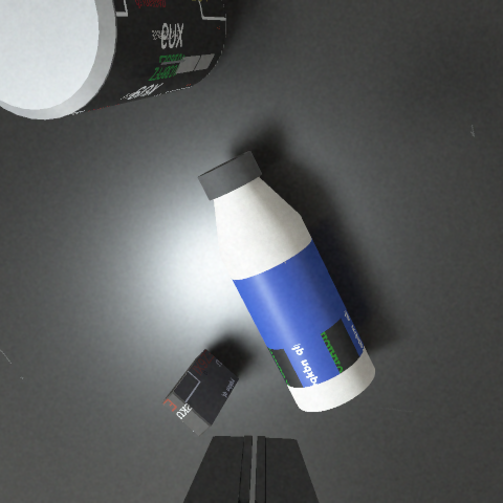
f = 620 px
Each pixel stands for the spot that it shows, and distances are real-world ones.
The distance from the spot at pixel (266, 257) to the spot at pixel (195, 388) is 0.10 m.
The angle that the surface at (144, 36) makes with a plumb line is 0°.
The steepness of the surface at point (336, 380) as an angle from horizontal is 26°.
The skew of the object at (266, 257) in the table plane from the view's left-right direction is 62°.
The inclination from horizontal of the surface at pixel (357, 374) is 56°.
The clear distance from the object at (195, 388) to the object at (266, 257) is 0.04 m.
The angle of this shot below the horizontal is 64°.
